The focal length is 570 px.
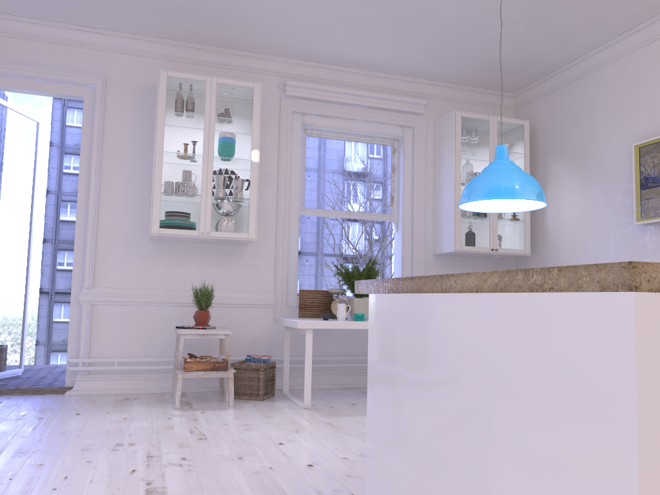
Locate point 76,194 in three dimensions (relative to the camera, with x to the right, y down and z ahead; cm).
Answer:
(-341, -71, 768)

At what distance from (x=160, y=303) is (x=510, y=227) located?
127 inches

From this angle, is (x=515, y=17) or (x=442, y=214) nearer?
(x=515, y=17)

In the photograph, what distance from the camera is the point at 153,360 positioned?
4.59 meters

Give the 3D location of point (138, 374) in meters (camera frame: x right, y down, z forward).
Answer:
(-1.55, 1.02, 4.61)

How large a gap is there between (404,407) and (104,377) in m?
3.64

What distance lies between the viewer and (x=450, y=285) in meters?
1.33

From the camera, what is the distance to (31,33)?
4.56 m

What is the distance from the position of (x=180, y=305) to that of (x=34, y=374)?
1893 mm

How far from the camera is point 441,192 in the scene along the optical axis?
5420mm

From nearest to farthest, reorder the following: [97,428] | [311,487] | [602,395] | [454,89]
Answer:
1. [602,395]
2. [311,487]
3. [97,428]
4. [454,89]

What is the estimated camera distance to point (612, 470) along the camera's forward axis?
856 mm

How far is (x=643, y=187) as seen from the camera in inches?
169

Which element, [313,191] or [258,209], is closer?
[258,209]

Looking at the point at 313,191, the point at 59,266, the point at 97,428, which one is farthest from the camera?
the point at 59,266

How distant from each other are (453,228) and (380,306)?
11.8 feet

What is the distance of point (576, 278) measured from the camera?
3.11ft

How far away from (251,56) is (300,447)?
3475 mm

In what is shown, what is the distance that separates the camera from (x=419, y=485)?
1432mm

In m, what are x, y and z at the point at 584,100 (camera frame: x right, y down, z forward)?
(2.23, -1.28, 5.01)

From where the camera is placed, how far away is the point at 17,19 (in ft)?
14.7

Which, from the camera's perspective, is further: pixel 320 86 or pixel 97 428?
pixel 320 86

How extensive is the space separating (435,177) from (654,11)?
2.19 meters
